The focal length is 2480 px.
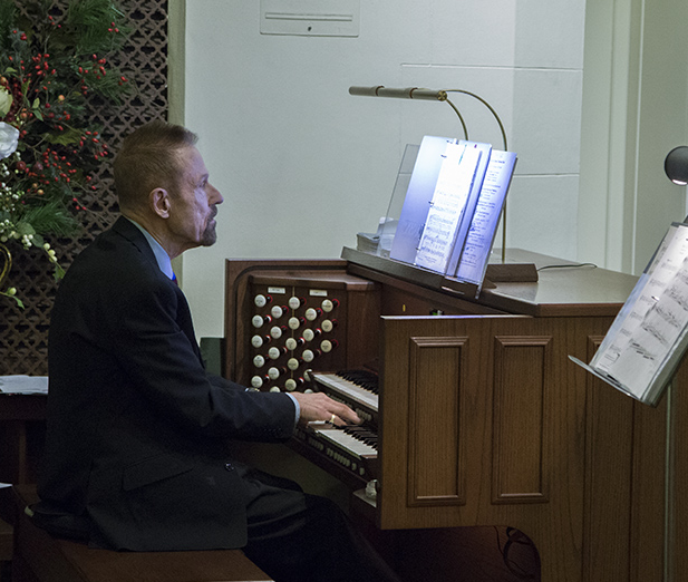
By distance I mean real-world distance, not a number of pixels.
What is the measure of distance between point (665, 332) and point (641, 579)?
1.03 metres

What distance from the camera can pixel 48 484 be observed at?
539 cm

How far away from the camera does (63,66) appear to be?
7.23 meters

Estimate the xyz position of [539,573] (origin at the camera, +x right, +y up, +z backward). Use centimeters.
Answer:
(41, -59, -518)

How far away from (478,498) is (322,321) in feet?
5.91

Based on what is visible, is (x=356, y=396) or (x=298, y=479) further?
(x=298, y=479)

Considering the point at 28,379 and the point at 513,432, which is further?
the point at 28,379

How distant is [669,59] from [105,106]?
3.59 m

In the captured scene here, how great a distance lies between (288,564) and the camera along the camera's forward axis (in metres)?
5.54

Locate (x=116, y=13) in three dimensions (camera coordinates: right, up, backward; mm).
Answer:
(-673, 820, -7361)

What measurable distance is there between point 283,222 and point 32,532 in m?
2.31

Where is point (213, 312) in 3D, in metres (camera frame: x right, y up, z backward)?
(-0.41, -0.07, -7.81)

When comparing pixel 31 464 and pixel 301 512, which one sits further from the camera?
pixel 31 464

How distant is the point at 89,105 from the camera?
24.8 feet

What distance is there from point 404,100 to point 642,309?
11.8 ft

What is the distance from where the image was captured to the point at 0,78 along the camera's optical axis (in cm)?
690

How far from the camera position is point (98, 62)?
7.31 meters

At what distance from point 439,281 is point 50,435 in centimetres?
101

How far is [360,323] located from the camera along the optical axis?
6.86 meters

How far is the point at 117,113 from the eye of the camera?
7.60 m

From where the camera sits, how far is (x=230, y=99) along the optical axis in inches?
305
